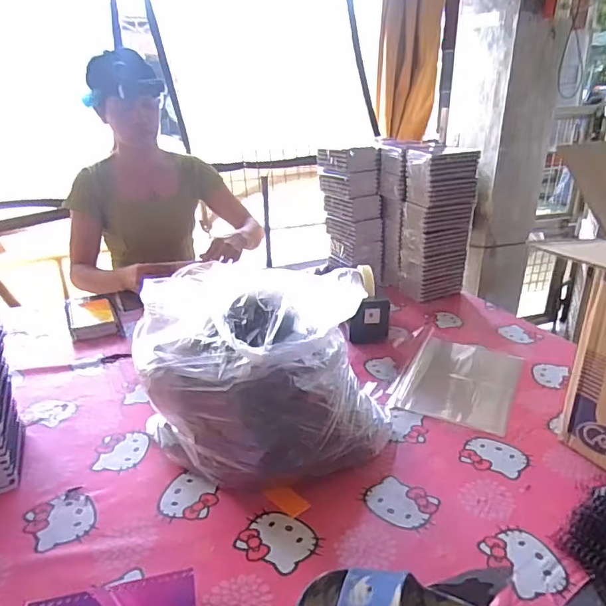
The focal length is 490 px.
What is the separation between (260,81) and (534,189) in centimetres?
121.6

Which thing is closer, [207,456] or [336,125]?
[207,456]

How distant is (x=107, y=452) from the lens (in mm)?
686

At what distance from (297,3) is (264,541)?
197.2 centimetres

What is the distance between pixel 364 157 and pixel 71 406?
2.628 feet

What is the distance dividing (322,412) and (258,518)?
5.65 inches

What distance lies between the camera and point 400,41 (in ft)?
7.780

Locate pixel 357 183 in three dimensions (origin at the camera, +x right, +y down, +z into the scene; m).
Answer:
(0.127, -0.281, 1.151)

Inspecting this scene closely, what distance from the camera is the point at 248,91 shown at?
188.5 centimetres

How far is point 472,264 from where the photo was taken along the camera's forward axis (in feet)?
6.932

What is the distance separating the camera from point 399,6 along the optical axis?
2.329m

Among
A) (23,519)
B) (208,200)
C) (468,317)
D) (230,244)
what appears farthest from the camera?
(208,200)

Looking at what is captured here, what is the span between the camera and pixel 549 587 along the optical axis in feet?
1.616

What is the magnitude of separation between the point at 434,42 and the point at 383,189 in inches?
63.28

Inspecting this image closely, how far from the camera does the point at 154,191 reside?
1370 mm

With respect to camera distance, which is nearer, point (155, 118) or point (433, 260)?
point (433, 260)

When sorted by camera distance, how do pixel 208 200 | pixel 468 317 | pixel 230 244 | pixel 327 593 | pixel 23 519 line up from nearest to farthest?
1. pixel 327 593
2. pixel 23 519
3. pixel 468 317
4. pixel 230 244
5. pixel 208 200

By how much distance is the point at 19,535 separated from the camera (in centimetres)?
55.6

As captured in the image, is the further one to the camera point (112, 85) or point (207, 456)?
point (112, 85)

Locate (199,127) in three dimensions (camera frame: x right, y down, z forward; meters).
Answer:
(-0.386, -0.650, 1.821)

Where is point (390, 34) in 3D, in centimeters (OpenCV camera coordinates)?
(42.3, -129.8, 237.4)

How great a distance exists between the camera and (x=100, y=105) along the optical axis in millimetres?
1283

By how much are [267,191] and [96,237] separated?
74.7 centimetres
